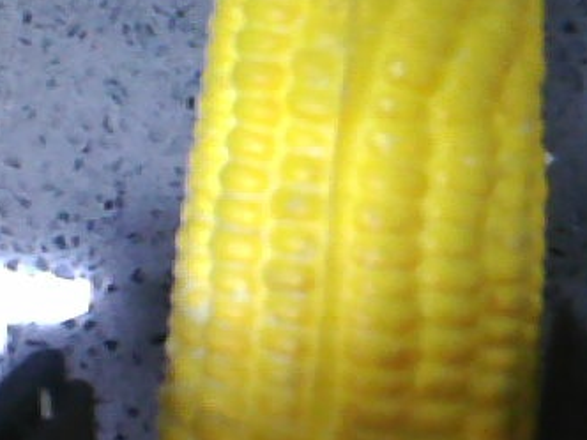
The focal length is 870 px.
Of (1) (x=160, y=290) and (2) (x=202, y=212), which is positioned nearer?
(2) (x=202, y=212)

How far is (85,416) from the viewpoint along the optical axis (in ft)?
0.312

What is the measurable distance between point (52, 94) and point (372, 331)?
2.85 inches

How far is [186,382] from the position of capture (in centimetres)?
11.1

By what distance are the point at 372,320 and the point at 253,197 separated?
2.0 cm

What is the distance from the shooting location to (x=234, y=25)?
10.8 cm

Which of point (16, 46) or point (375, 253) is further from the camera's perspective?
point (16, 46)

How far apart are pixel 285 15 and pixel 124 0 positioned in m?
0.049

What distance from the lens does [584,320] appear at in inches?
5.82

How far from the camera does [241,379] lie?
10.5cm

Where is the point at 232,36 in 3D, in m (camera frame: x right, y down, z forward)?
(-0.008, -0.023, 0.108)

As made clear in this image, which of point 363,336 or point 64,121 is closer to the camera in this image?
point 363,336

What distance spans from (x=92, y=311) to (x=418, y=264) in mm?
66

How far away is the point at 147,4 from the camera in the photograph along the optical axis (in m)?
0.142

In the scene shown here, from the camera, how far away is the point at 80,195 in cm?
14.5

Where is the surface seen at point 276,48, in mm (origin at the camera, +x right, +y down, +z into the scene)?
(-2, -21, 103)

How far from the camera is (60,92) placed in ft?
0.470

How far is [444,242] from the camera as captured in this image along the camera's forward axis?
103 mm

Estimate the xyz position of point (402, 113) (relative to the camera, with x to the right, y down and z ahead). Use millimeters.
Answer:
(13, -12, 101)

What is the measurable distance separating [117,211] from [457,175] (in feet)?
0.212
